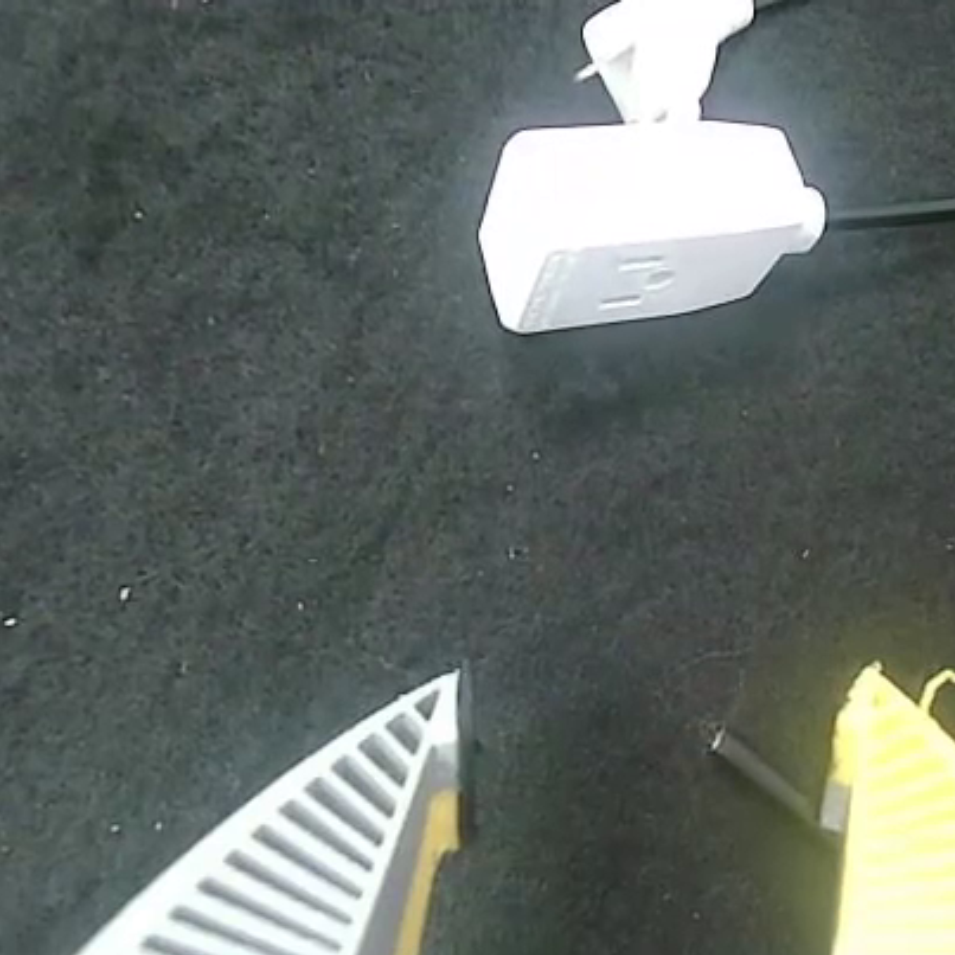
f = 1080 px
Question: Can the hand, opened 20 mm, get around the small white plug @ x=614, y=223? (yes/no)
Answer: no

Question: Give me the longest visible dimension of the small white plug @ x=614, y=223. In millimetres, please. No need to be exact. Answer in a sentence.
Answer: The longest side of the small white plug @ x=614, y=223 is approximately 58 mm.

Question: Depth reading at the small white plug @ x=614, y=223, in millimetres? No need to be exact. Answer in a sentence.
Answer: The range from the camera to the small white plug @ x=614, y=223 is 170 mm.

